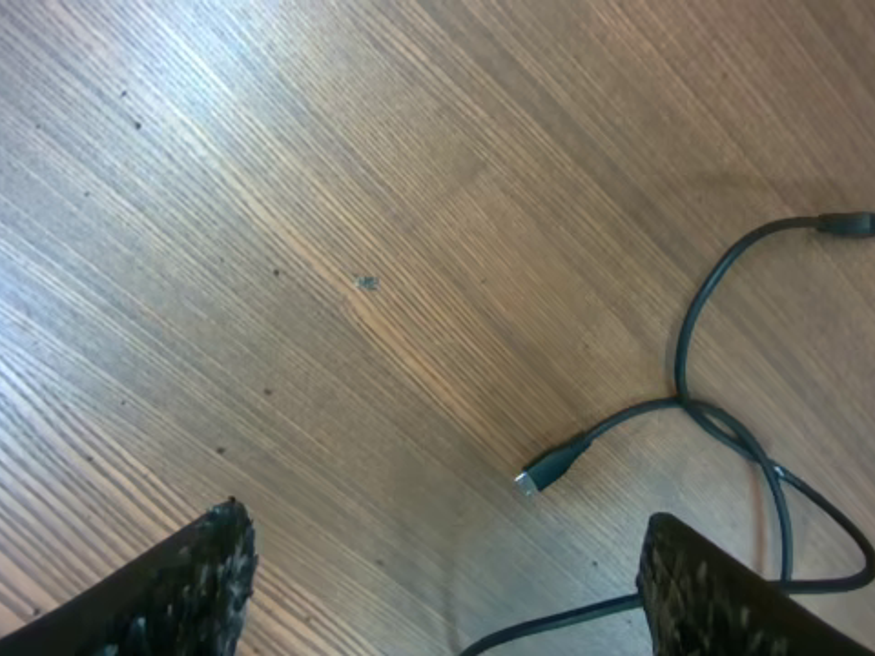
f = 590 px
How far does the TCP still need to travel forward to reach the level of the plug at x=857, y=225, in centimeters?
25.0 centimetres

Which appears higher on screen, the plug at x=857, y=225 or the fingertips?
The plug at x=857, y=225

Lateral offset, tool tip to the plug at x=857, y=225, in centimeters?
Right by 22.5 centimetres

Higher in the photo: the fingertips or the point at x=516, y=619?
The fingertips

